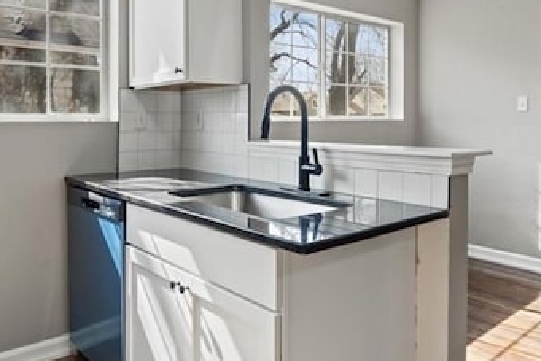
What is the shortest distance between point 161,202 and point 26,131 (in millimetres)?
1038

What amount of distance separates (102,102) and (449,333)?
205cm

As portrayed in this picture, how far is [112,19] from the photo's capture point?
2658 millimetres

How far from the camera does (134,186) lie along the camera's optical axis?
218cm

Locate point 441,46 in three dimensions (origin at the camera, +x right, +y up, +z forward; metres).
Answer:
(1.52, 1.19, 4.30)

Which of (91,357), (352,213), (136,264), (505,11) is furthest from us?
(505,11)

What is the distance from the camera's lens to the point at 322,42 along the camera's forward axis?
3898mm

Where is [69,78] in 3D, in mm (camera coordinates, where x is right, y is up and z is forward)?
(-1051, 539, 2616)

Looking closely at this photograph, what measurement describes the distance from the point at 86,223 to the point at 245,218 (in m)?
1.12

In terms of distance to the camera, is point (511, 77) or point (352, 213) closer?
point (352, 213)

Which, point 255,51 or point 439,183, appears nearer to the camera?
point 439,183

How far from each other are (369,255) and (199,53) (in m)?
1.26

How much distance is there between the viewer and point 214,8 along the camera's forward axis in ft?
7.52

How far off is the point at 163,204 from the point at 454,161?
974 millimetres

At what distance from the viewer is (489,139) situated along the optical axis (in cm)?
401

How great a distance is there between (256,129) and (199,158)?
48 centimetres

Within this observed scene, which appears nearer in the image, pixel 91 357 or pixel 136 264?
pixel 136 264

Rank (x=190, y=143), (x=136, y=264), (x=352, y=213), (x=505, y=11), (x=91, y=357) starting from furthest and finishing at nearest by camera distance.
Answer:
(x=505, y=11), (x=190, y=143), (x=91, y=357), (x=136, y=264), (x=352, y=213)

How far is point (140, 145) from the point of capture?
2792mm

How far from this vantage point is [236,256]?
1.46 m

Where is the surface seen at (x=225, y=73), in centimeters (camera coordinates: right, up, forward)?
(-22, 52, 237)

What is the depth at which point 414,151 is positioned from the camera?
1.66 m

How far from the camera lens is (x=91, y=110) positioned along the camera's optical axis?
2.71 metres
